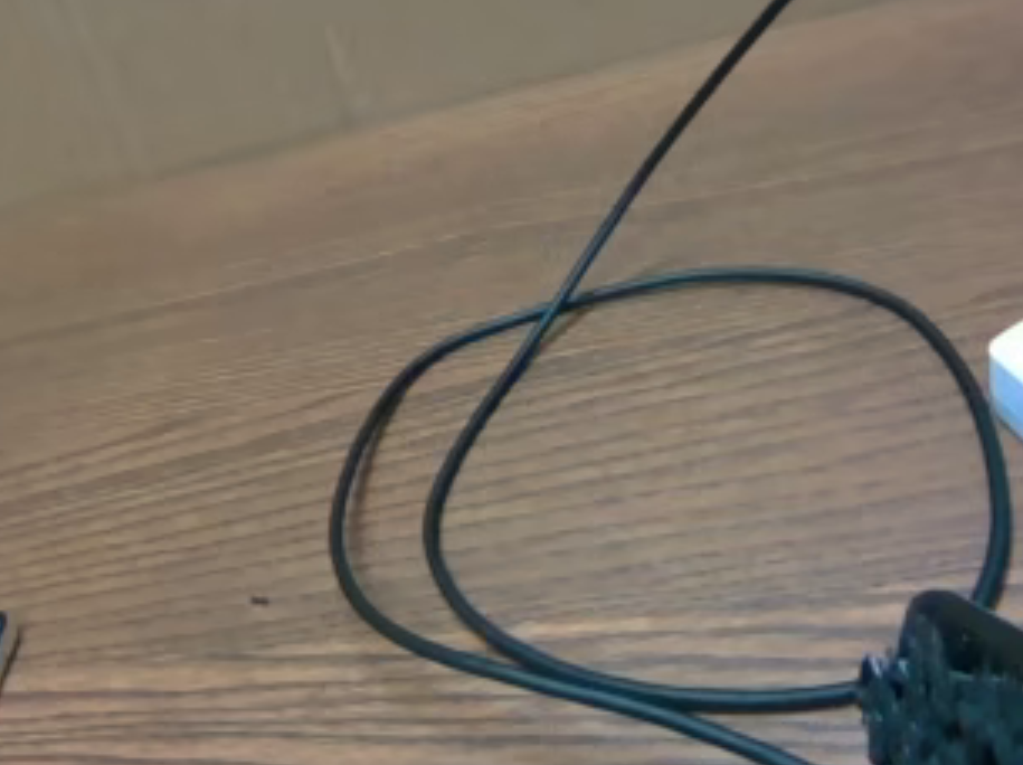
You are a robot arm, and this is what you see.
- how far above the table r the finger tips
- approx. 7 in
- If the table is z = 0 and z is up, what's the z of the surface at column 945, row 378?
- approx. 0 in
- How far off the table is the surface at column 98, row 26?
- approx. 4 in
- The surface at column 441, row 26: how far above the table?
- approx. 2 in
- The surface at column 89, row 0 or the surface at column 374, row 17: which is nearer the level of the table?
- the surface at column 374, row 17
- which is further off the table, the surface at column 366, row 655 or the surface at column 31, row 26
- the surface at column 31, row 26
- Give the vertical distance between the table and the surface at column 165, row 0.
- approx. 4 in
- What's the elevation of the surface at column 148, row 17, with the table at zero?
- approx. 4 in
